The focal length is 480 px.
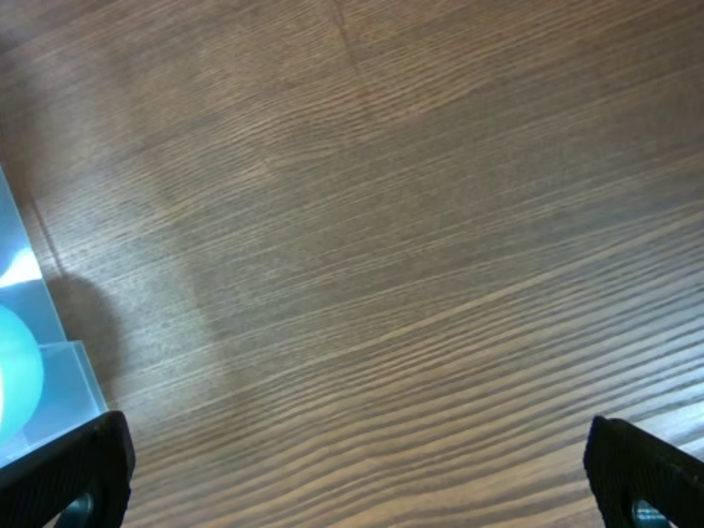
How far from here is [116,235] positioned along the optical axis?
323 millimetres

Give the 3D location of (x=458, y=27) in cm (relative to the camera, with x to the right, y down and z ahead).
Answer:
(6.6, -14.6, 29.0)

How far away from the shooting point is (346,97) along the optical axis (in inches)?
11.81

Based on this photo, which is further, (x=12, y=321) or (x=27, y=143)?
(x=27, y=143)

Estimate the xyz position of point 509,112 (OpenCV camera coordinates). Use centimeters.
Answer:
(9.7, -9.3, 28.8)

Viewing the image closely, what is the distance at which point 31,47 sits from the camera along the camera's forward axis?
1.072 ft

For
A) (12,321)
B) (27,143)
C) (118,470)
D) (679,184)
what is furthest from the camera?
(27,143)

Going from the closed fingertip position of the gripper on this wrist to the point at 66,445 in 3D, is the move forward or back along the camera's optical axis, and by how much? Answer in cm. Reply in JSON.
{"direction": "back", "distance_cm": 1.8}

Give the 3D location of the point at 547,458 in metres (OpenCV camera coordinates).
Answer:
(0.123, 0.122, 0.291)

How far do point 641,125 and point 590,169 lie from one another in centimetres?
4.0

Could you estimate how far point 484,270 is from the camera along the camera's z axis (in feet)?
0.959

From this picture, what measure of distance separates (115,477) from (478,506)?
269 mm

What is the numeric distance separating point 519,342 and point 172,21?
0.998ft

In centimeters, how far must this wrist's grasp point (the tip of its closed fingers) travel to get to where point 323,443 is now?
23.1

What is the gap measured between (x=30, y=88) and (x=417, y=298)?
29.6 cm

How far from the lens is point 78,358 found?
12.92 inches

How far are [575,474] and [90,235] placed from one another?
0.351 meters

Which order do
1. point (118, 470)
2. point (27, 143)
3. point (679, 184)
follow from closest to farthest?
point (118, 470), point (679, 184), point (27, 143)

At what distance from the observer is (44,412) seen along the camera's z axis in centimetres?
33.0

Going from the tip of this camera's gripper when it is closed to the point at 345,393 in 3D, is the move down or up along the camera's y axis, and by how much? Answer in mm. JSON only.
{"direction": "down", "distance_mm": 49}

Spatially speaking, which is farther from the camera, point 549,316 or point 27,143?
point 27,143

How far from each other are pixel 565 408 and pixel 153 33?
358 mm

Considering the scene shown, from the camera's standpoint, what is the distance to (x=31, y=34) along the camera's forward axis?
1.071 ft

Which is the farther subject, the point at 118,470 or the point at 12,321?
the point at 12,321

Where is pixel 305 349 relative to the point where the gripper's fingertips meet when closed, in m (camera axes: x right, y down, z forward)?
(-0.033, 0.021, 0.214)

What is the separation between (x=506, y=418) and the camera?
294mm

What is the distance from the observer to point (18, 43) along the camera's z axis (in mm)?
328
